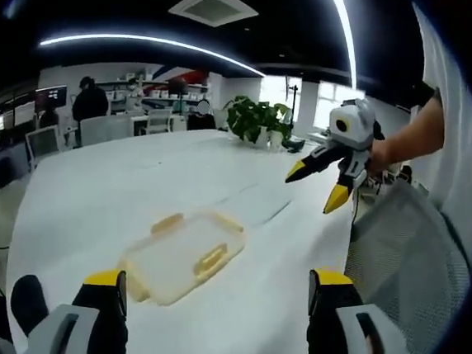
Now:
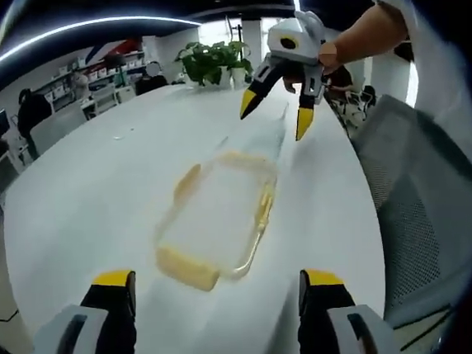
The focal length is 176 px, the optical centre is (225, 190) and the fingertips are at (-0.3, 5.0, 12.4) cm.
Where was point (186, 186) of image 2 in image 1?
[166, 226]
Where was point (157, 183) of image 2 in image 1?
[149, 216]
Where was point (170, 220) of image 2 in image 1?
[139, 248]
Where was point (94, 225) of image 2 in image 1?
[90, 227]
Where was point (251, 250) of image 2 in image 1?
[183, 292]
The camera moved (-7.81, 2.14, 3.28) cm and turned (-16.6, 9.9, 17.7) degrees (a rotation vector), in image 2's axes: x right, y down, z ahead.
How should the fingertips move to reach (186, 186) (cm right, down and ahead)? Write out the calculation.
Same point in image 1: (166, 226)
Lens distortion: small
Corrected for the turn = (166, 226) rotated by (16.6, -9.9, -17.7) degrees = (139, 198)
Shift in x = 139 - 186 = -47 px
Pixels from centre = 139 - 225 = -86 px
Depth = (focal length * move right - pixels from centre * move ahead) / shift = (176 * (-7.81) - (-86) * 3.28) / (-47) = (-1374.56 - (-282.08)) / (-47) = -1092.48 / (-47) = 23.2 cm
Right of the camera = (x - centre x) * depth / focal length = (186 - 225) * 23.2 / 176 = -5.1 cm
Down from the camera = (y - centre y) * depth / focal length = (186 - 190) * 23.2 / 176 = -0.5 cm
Offset = (right, down, depth) - fingertips = (-5.1, -0.5, 23.2) - (-0.3, 5.0, 12.4) = (-4.8, -5.5, 10.8) cm
If I closed now, would that point be between the fingertips? no
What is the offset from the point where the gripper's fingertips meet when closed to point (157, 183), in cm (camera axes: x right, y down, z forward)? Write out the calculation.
Same point in image 1: (149, 216)
Lens distortion: small
Corrected for the turn = (149, 216) rotated by (16.6, -9.9, -17.7) degrees = (117, 194)
Shift in x = 117 - 157 = -40 px
Pixels from centre = 117 - 225 = -108 px
Depth = (focal length * move right - pixels from centre * move ahead) / shift = (176 * (-7.81) - (-108) * 3.28) / (-40) = (-1374.56 - (-354.24)) / (-40) = -1020.32 / (-40) = 25.5 cm
Right of the camera: about -10.4 cm
Down from the camera: about -1.1 cm
Offset = (right, down, depth) - fingertips = (-10.4, -1.1, 25.5) - (-0.3, 5.0, 12.4) = (-10.1, -6.1, 13.1) cm
If I closed now, would that point be between the fingertips? no
